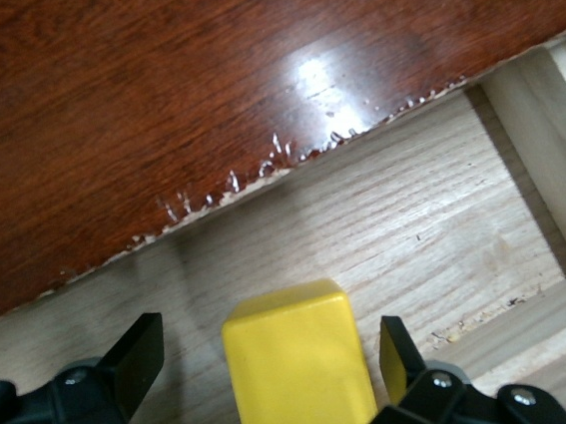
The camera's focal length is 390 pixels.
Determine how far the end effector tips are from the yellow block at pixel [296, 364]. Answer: around 2.5 centimeters
